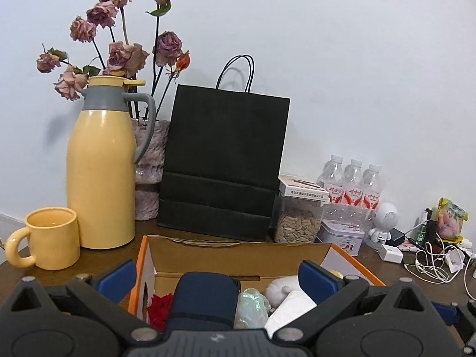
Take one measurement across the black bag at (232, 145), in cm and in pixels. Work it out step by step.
Physical size ~ 24.7 cm
Endpoints: (168, 137), (282, 152)
Apparent size = sqrt((282 - 168)**2 + (152 - 137)**2) = 115 px
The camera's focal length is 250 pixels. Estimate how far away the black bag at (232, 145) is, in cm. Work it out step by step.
Distance from the camera = focal length * physical size / apparent size = 250 * 24.7 / 115 = 53.7 cm
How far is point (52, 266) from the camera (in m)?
0.321
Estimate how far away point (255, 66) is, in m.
0.560
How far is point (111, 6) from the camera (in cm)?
32.4
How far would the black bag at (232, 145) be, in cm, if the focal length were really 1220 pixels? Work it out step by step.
Distance from the camera = focal length * physical size / apparent size = 1220 * 24.7 / 115 = 262.0 cm
